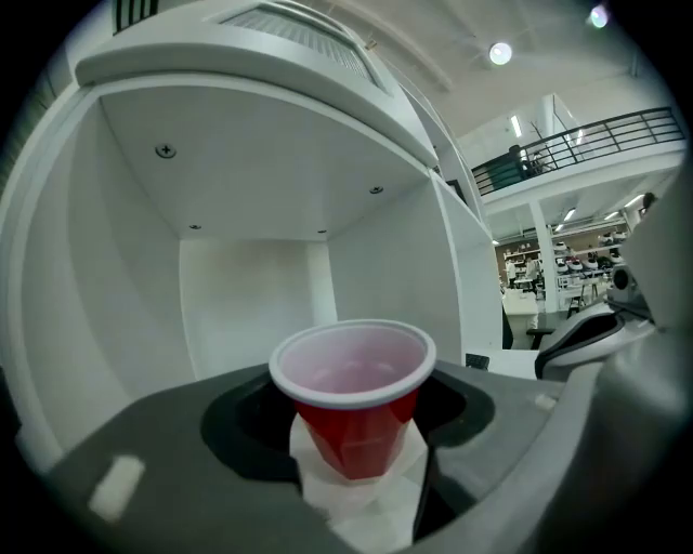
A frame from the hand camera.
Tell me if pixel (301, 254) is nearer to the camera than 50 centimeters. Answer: yes
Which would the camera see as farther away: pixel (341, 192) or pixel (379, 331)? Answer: pixel (341, 192)
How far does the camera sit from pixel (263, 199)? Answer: about 14.3 centimeters
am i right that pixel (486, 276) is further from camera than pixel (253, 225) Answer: yes
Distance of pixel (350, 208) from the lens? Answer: about 19.3 centimeters
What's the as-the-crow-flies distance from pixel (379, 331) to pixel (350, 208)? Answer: about 15.9 centimeters
